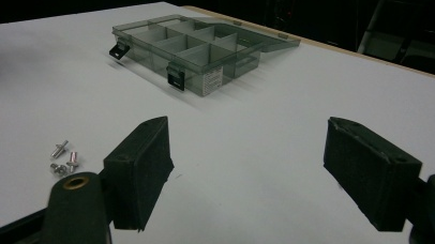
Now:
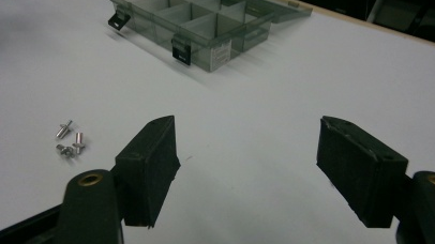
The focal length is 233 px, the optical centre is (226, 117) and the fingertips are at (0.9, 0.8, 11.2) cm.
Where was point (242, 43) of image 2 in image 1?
[233, 70]
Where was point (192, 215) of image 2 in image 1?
[178, 231]
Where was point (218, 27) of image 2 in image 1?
[211, 55]
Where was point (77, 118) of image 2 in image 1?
[73, 139]
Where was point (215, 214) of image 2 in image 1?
[203, 229]
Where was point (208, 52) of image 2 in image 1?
[201, 78]
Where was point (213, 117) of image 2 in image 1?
[204, 137]
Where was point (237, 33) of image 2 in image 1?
[228, 61]
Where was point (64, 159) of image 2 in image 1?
[57, 178]
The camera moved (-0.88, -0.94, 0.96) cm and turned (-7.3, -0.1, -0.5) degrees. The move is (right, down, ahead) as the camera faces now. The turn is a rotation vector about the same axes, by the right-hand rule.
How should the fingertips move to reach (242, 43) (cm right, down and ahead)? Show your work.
In image 1: (233, 70)
Lens distortion: small
Corrected for the turn = (233, 70) rotated by (7.3, 0.1, 0.5) degrees = (234, 38)
Shift in x = 234 - 242 = -8 px, too small to triangulate
Depth by eye ≈ 29.2 cm
Right of the camera = (x - centre x) * depth / focal length = (242 - 226) * 29.2 / 233 = 2.0 cm
Down from the camera = (y - centre y) * depth / focal length = (43 - 117) * 29.2 / 233 = -9.3 cm
From the fingertips = (right, down, depth) - fingertips = (2.0, -9.3, 29.2) - (0.9, 0.8, 11.2) = (1.1, -10.1, 18.0) cm
Between the fingers? no
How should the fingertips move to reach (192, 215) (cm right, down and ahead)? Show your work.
In image 1: (178, 231)
Lens distortion: small
Corrected for the turn = (178, 231) rotated by (7.3, 0.1, 0.5) degrees = (180, 196)
Shift in y = 196 - 215 = -19 px
Pixels from centre = 196 - 117 = 79 px
Depth = (focal length * move down - pixels from centre * move ahead) / shift = (233 * (-0.94) - 79 * 0.96) / (-19) = (-219.02 - 75.84) / (-19) = -294.86 / (-19) = 15.5 cm
Right of the camera = (x - centre x) * depth / focal length = (192 - 226) * 15.5 / 233 = -2.3 cm
Down from the camera = (y - centre y) * depth / focal length = (215 - 117) * 15.5 / 233 = 6.5 cm
From the fingertips = (right, down, depth) - fingertips = (-2.3, 6.5, 15.5) - (0.9, 0.8, 11.2) = (-3.2, 5.7, 4.3) cm
Between the fingers? no
